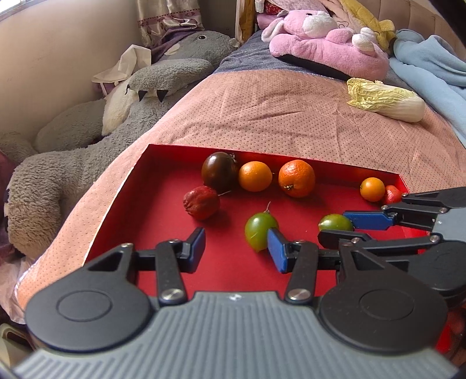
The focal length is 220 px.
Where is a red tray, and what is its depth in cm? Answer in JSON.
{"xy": [146, 213], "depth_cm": 20.9}
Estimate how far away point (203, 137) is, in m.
0.304
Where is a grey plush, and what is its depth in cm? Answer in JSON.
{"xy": [76, 126], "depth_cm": 67.6}
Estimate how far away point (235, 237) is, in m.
0.200
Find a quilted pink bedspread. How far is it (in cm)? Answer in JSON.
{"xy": [284, 112], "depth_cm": 35.4}
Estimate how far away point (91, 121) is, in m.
0.726
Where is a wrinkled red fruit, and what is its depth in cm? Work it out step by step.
Location: (201, 201)
Edges: (186, 211), (217, 193)
Size in the image = sqrt((217 - 186)**2 + (211 - 193)**2) = 36 px
Real size ~ 3.3 cm
Depth = focal length * real size / size in the image = 220 * 3.3 / 36 = 20.2 cm
